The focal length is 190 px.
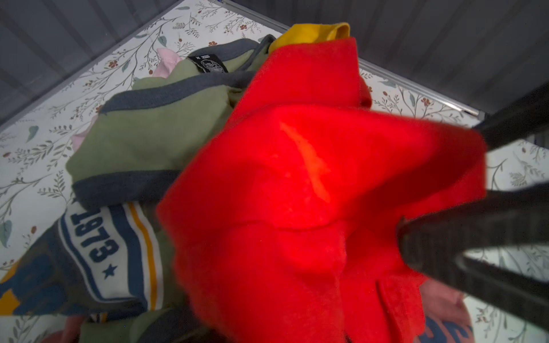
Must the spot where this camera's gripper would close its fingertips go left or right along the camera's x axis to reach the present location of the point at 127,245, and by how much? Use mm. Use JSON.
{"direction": "left", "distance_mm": 84}

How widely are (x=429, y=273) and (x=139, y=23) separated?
0.57 metres

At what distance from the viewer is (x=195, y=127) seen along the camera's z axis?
0.12 metres

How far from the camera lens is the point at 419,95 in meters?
0.33

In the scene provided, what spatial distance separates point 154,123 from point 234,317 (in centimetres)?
12.3

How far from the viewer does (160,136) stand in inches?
4.85

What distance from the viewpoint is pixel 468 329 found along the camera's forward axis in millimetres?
140

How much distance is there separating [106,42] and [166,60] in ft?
0.73

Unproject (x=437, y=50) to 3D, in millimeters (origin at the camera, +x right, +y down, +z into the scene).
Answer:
(288, -199, 339)

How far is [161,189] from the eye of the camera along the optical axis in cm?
11.3

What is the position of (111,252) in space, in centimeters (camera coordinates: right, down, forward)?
(-9.2, 4.3, 10.8)

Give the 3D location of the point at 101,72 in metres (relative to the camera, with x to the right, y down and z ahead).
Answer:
(-0.295, -0.158, 0.326)

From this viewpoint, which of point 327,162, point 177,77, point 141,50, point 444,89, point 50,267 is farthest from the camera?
point 444,89

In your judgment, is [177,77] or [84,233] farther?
[177,77]

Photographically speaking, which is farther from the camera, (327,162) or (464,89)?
(464,89)

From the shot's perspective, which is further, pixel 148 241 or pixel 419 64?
pixel 419 64

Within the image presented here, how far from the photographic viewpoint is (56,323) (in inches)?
7.58

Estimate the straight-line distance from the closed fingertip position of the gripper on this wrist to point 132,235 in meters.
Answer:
0.09

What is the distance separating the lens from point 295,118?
6.5 cm

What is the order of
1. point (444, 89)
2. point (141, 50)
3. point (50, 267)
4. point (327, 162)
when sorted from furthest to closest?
point (444, 89) > point (141, 50) > point (50, 267) > point (327, 162)

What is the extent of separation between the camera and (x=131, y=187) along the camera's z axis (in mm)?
111

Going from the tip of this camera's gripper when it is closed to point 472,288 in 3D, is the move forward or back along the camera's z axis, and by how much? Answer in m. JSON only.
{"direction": "back", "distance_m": 0.038}

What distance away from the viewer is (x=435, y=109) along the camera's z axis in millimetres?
316

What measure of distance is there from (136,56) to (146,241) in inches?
14.54

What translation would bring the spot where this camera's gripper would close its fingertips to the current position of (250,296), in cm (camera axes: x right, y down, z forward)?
(-0.6, -1.7, -3.8)

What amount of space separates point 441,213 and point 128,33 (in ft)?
1.83

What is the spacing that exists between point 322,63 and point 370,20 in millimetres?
350
